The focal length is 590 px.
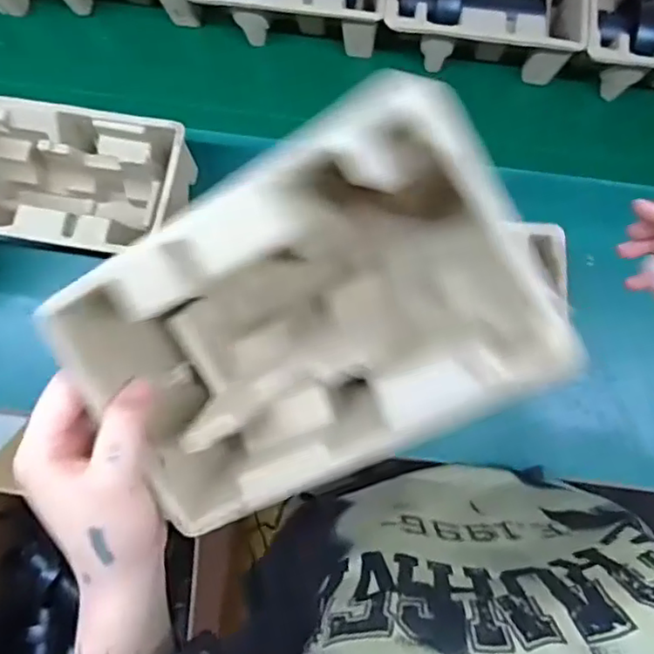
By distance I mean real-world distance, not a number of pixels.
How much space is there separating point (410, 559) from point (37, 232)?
46.3 cm

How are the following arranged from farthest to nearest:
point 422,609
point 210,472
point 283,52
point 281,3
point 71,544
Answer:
point 283,52
point 281,3
point 210,472
point 71,544
point 422,609

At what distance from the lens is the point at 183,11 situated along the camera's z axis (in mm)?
688

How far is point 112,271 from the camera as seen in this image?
0.950 feet

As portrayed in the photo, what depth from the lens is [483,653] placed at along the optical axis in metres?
0.262

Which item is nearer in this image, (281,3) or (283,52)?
(281,3)

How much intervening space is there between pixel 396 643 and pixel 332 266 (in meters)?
0.201

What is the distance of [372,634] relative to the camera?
28.0 centimetres

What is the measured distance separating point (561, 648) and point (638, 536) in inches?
3.65

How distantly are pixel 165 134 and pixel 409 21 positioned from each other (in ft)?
0.950

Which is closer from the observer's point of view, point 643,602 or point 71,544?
point 643,602

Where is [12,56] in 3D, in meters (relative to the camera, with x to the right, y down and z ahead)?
(-0.414, -0.362, 0.770)

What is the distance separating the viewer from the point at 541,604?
28.7cm

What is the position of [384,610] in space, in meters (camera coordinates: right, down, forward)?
(0.028, 0.127, 0.292)

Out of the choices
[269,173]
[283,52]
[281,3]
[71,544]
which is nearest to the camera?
[269,173]

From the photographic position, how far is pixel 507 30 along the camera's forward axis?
1.925ft

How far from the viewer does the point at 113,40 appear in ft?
2.472

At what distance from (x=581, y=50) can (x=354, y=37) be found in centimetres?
25.8

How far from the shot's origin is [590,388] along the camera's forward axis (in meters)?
0.628

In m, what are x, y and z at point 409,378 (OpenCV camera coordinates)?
(0.039, 0.022, 0.280)

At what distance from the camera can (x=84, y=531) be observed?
0.315 m

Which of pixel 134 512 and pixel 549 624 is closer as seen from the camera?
pixel 549 624
